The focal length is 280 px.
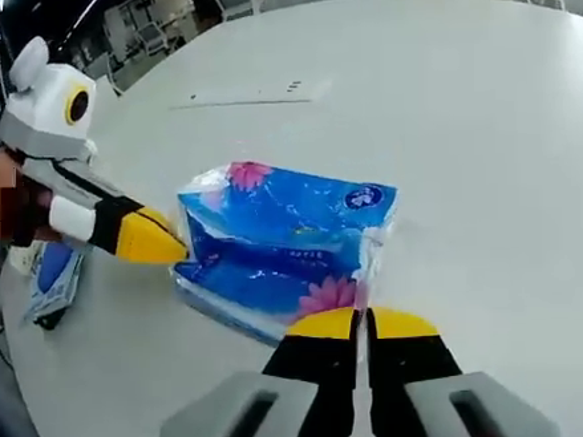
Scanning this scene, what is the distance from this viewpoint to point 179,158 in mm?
315

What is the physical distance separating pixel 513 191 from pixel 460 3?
606 mm

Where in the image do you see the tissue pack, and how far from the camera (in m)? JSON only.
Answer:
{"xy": [282, 250], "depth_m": 0.144}

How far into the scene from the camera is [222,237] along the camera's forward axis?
0.552ft

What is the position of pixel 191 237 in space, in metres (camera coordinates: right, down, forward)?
(-0.068, 0.014, 0.182)

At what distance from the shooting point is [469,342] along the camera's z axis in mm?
115

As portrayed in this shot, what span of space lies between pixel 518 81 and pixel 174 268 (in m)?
0.387

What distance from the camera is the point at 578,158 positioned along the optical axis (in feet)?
0.442

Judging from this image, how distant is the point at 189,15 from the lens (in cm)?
317.0

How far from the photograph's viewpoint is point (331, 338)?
8.8cm

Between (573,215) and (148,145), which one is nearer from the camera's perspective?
(573,215)

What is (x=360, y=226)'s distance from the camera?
13.8 cm

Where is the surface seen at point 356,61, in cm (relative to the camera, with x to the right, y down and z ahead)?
(8.1, -21.1, 32.8)

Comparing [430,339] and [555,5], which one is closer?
[430,339]

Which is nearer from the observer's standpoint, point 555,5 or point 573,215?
point 573,215

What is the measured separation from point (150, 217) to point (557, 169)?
11.84 inches

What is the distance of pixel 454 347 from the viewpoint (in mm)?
117

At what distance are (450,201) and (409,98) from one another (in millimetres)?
136
